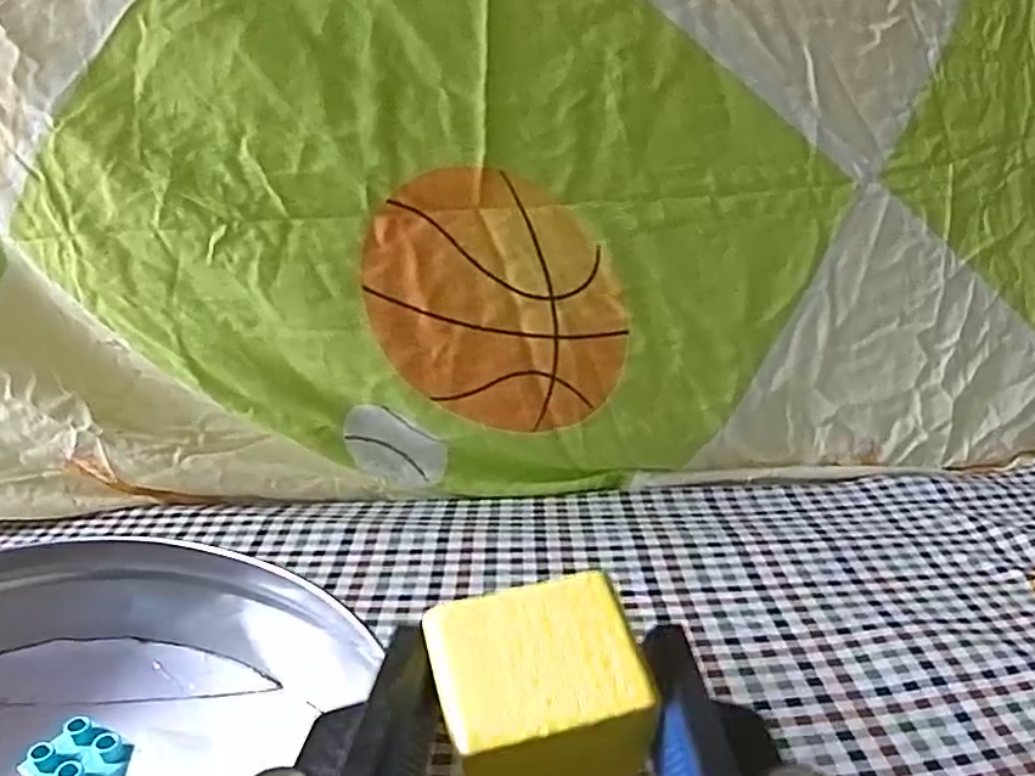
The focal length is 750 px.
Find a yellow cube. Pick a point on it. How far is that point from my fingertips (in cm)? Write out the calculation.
Where the fingertips would meet: at (535, 652), depth ≈ 13.1 cm
Yellow cube: at (547, 693), depth ≈ 9.8 cm
Ahead = object depth − fingertip depth = 9.8 − 13.1 = -3.3 cm
Right of the fingertips ≈ 0.2 cm
Down from the fingertips ≈ -0.3 cm
Distance = √(ahead² + right² + down²) = √((-3.3)² + 0.2² + (-0.3)²) = 3.3 cm
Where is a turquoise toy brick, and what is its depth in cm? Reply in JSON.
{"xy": [82, 765], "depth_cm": 16.8}
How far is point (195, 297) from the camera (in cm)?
39.8
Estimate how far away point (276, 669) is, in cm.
27.0
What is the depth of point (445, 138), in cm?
38.2
